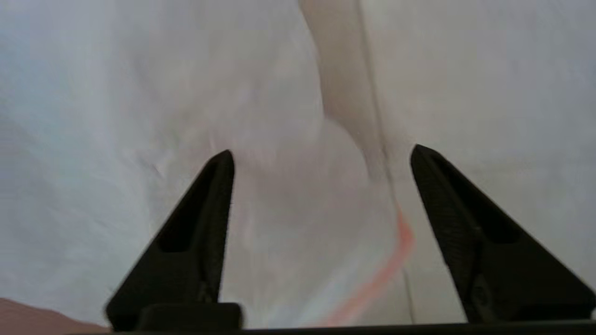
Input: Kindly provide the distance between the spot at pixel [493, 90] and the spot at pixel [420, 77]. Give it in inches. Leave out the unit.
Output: 2.1
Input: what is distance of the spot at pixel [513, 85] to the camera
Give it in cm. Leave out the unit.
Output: 21.7
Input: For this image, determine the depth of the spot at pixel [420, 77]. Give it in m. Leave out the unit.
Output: 0.227
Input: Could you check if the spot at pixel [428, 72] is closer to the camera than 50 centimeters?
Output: yes
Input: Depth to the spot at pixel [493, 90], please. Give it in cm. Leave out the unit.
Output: 22.1
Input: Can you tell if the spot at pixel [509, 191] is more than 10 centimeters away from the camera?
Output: yes
